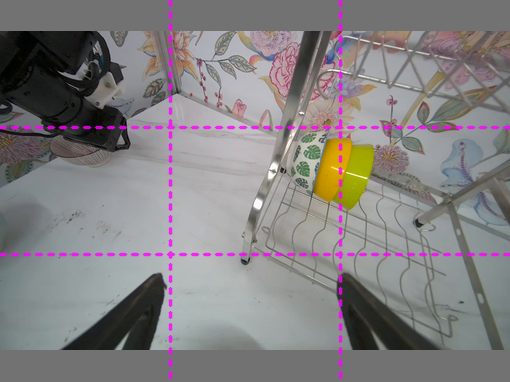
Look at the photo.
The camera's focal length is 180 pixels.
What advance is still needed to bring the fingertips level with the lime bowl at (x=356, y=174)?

7.2 inches

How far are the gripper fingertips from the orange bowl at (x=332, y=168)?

9.3 inches

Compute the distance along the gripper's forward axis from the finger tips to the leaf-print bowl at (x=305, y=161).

8.1 inches

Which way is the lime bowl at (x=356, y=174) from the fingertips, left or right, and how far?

right: 6.6 inches

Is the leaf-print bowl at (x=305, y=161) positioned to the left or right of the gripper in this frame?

right

